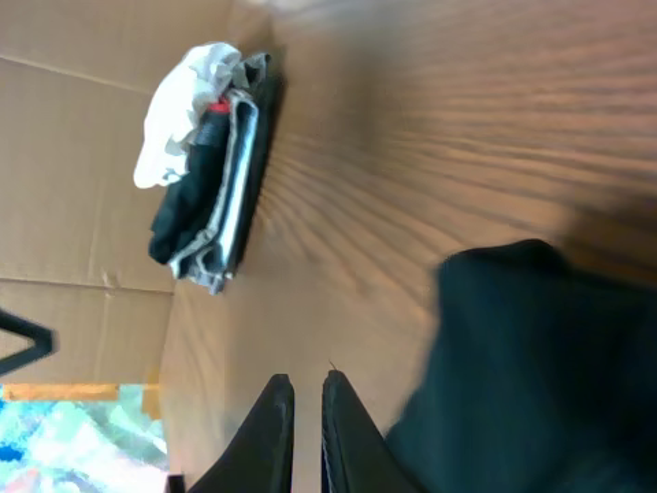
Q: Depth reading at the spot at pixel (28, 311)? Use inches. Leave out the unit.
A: 32.5
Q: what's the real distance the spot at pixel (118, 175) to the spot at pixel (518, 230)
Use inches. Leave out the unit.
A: 32.1
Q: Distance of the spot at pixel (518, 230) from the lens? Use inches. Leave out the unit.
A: 6.8
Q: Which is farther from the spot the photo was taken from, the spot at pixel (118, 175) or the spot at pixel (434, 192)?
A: spot at pixel (118, 175)
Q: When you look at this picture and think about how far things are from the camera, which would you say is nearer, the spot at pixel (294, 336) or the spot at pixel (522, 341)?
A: spot at pixel (522, 341)
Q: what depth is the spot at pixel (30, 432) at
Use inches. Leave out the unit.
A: 34.9
